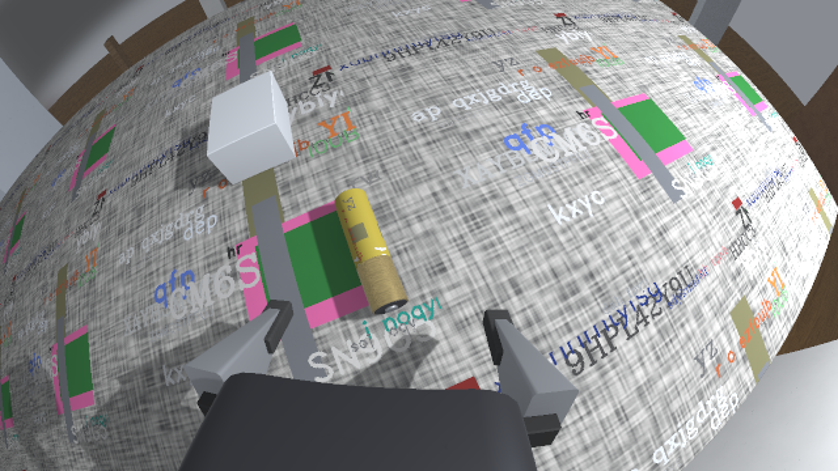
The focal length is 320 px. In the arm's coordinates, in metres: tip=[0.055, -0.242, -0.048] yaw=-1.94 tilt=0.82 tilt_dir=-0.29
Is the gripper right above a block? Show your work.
Block: at (249, 128)
Going straight down, the gripper lands at: (395, 324)
Error right in the image: about -0.090 m
Error up in the image: about 0.103 m
Image right, in the arm's axes = (cos(yaw), sin(yaw)) = (cos(-1.94), sin(-1.94)) = (-0.361, -0.933)
Image up, in the arm's axes = (-sin(yaw), cos(yaw)) = (0.933, -0.361)
Move = error right * image right + error up * image up = -0.090 * (-0.361, -0.933) + 0.103 * (0.933, -0.361) = (0.129, 0.047) m
New position = tip + move = (0.055, -0.242) + (0.129, 0.047) = (0.184, -0.195) m
Distance to move = sqrt(0.129^2 + 0.047^2) = 0.137 m
Lined up (within 0.02 m)? 0.137 >= 0.02, so no
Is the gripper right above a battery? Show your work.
Battery: at (369, 253)
Going straight down, the gripper lands at: (395, 324)
Error right in the image: about -0.011 m
Error up in the image: about 0.031 m
Image right, in the arm's axes = (cos(yaw), sin(yaw)) = (cos(-1.94), sin(-1.94)) = (-0.361, -0.933)
Image up, in the arm's axes = (-sin(yaw), cos(yaw)) = (0.933, -0.361)
Move = error right * image right + error up * image up = -0.011 * (-0.361, -0.933) + 0.031 * (0.933, -0.361) = (0.033, -0.001) m
New position = tip + move = (0.055, -0.242) + (0.033, -0.001) = (0.088, -0.243) m
Distance to move = sqrt(0.033^2 + (-0.001)^2) = 0.033 m
Lined up (within 0.02 m)? 0.033 >= 0.02, so no
